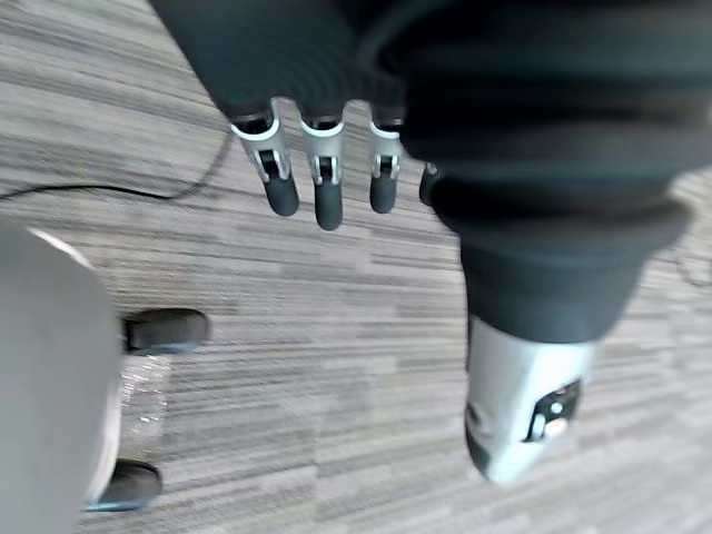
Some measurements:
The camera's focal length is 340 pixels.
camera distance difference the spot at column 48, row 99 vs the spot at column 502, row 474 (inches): 16.4
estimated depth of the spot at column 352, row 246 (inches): 27.4
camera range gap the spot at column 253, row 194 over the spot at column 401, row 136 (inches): 21.8
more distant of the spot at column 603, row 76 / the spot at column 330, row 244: spot at column 330, row 244
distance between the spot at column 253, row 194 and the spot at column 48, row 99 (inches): 12.6
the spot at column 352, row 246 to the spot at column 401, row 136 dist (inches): 24.8
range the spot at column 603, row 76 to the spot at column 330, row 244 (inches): 25.2
